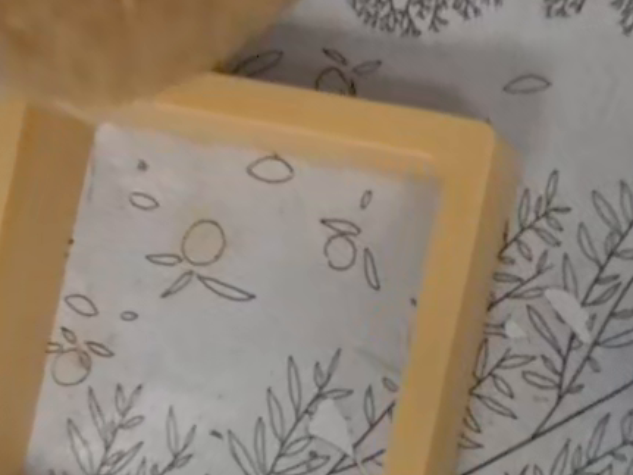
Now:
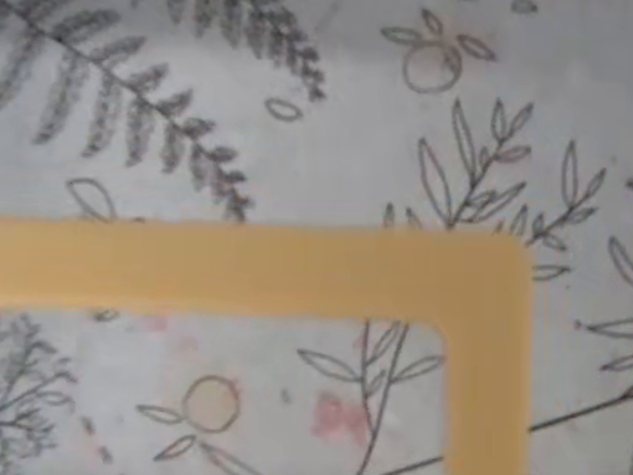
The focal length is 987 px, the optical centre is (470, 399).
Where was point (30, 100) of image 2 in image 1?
out of view
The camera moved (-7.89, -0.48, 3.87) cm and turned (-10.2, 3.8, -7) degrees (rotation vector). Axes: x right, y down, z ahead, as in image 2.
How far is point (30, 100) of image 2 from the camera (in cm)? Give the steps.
Same point in image 1: out of view, so can't triangulate
Estimated depth ≈ 14.7 cm
